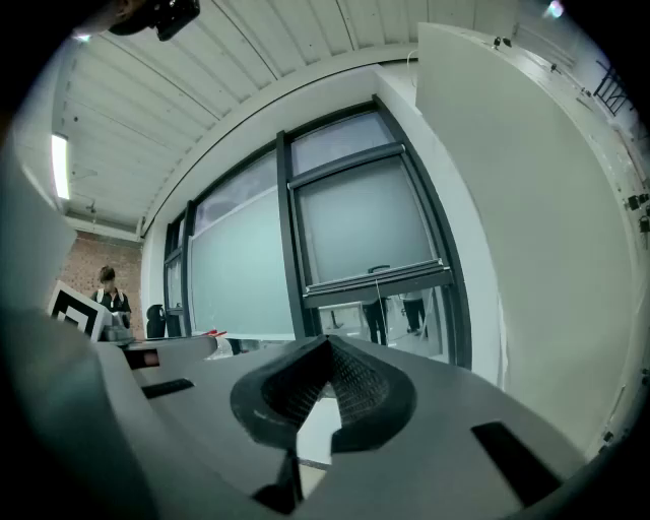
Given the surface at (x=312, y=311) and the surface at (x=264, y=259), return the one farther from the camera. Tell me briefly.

The surface at (x=264, y=259), I'd say.

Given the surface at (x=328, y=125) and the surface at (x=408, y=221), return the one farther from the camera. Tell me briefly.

The surface at (x=328, y=125), I'd say.

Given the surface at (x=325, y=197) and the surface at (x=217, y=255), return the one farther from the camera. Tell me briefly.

The surface at (x=217, y=255), I'd say.

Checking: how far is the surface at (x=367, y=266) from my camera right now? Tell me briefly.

About 88.6 centimetres.

